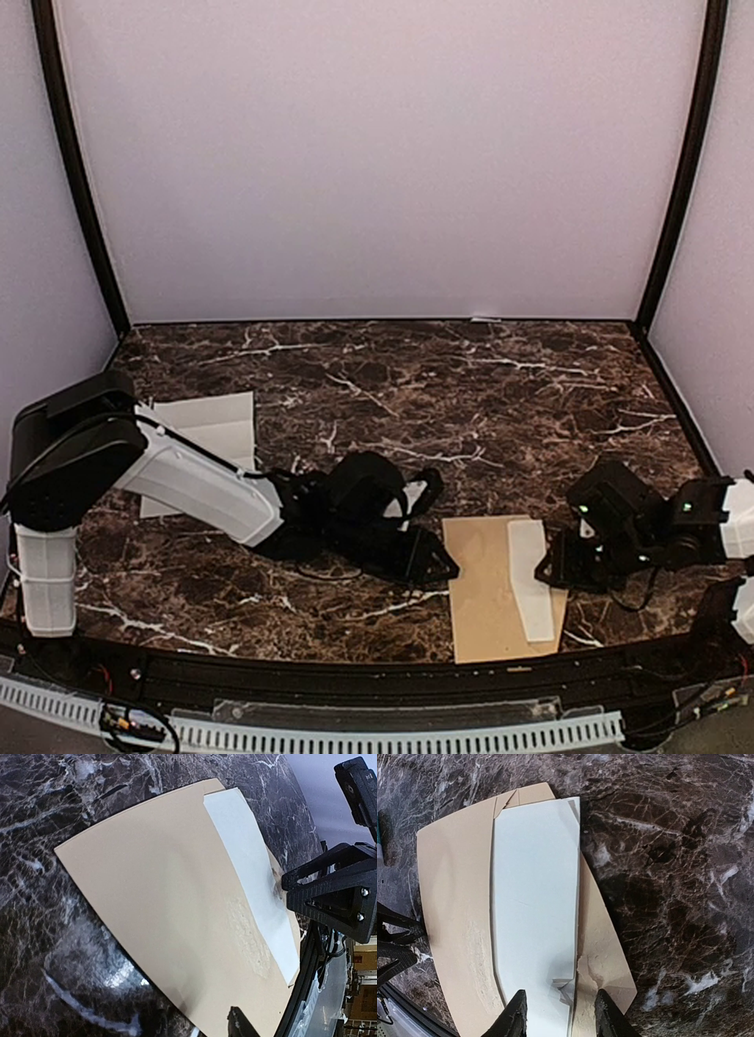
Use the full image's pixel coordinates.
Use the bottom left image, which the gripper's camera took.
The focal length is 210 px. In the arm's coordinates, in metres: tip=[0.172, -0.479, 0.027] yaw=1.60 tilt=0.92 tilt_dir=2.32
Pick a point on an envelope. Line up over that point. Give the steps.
Envelope: pixel (167, 903)
Where the gripper would land: (179, 1010)
Gap right in the image: about -0.008 m
Gap up in the image: about 0.056 m
Image right, in the arm's axes = (cos(yaw), sin(yaw)) = (cos(1.60), sin(1.60)) = (-0.029, 1.000)
Image up, in the arm's axes = (-sin(yaw), cos(yaw)) = (-1.000, -0.029)
Move = gap right * image right + gap up * image up = -0.008 * (-0.029, 1.000) + 0.056 * (-1.000, -0.029) = (-0.056, -0.010) m
Target = tip + move = (0.172, -0.479) + (-0.056, -0.010) = (0.116, -0.489) m
Distance to move = sqrt((-0.056)^2 + (-0.010)^2) = 0.057 m
Already lined up (within 0.02 m)? 0.057 >= 0.02, so no
